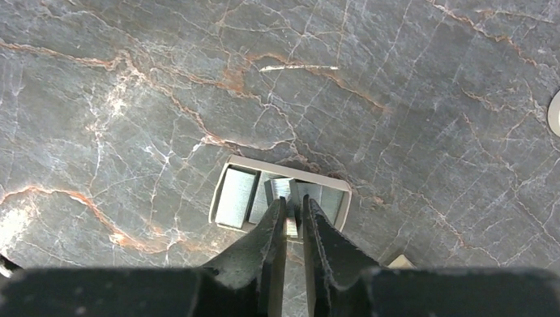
Input: what is distance of the small open beige box seen at (236, 199) to the camera
[A] 15.8 centimeters
[B] 24.0 centimeters
Output: A
Input: what is distance of the spot at pixel (439, 144) to the camera
[A] 32.5 centimeters
[B] 16.0 centimeters
[C] 65.7 centimeters
Output: B
Input: what is distance of the spot at pixel (6, 207) to the camera
[A] 10.0 centimeters
[B] 26.7 centimeters
[C] 6.1 centimeters
[D] 16.3 centimeters
Output: D
Input: what is distance of the spot at pixel (506, 166) to the camera
[A] 16.4 centimeters
[B] 32.4 centimeters
[C] 8.3 centimeters
[D] 64.2 centimeters
Output: A
Input: what is distance of the spot at pixel (227, 218) to the camera
[A] 8.3 centimeters
[B] 16.1 centimeters
Output: B
Input: what is distance of the spot at pixel (389, 91) to the camera
[A] 31.8 centimeters
[B] 7.4 centimeters
[C] 15.4 centimeters
[D] 65.8 centimeters
Output: C
Input: Is the spot at pixel (330, 2) more distant from the camera than 10 centimeters?
[A] Yes
[B] No
Output: A
Input: Please estimate how far the small open beige box seen at (236, 199) lies from the spot at pixel (227, 218).
Output: 1.1 centimeters.
